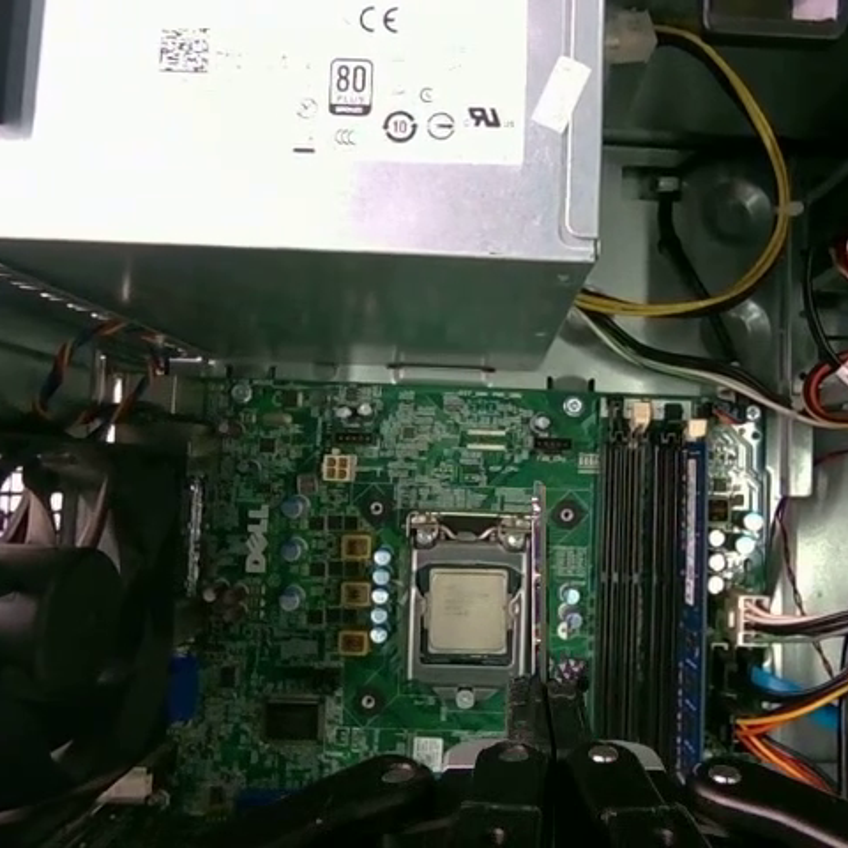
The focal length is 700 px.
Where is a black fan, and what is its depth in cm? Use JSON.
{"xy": [69, 599], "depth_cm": 16.9}
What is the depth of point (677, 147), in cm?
29.7
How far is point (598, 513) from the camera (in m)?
0.276
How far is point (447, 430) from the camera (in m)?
0.279
